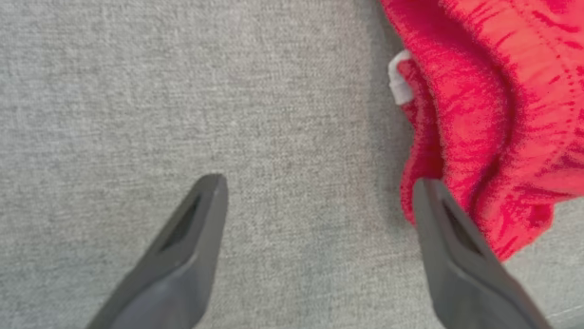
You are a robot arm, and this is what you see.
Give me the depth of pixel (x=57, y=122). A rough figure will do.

about 5 in

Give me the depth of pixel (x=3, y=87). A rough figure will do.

about 4 in

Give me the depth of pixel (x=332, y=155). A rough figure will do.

about 6 in

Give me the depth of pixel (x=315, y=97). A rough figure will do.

about 5 in

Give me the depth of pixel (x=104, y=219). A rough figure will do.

about 5 in

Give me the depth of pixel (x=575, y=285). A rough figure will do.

about 7 in

